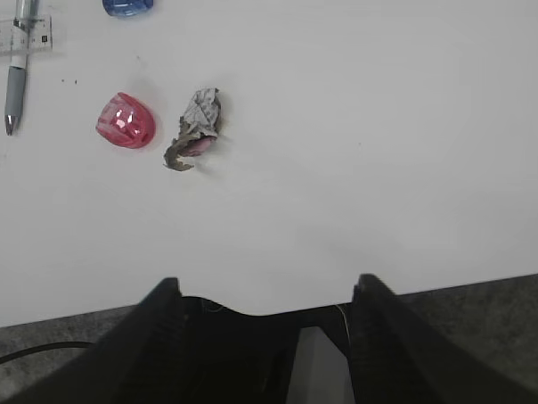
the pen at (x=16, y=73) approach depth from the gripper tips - 27.4 centimeters
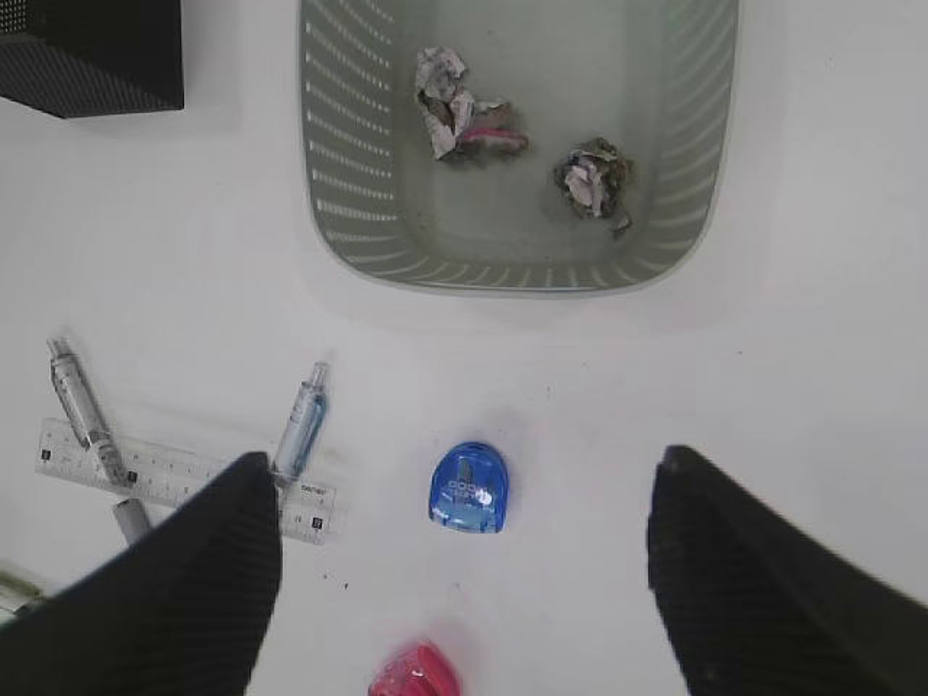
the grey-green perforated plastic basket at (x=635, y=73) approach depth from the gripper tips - 24.8 centimeters
